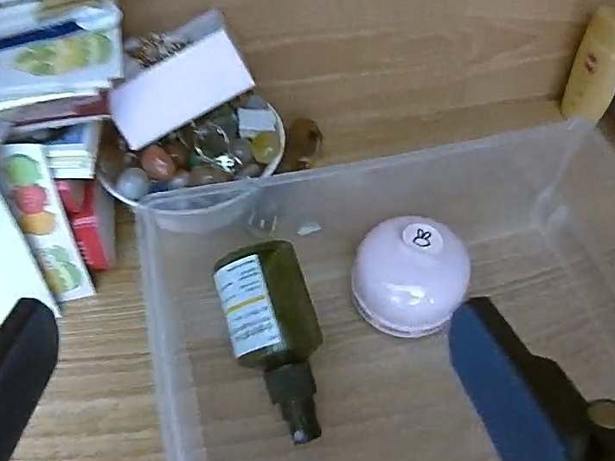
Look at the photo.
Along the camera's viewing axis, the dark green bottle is 9 inches out.
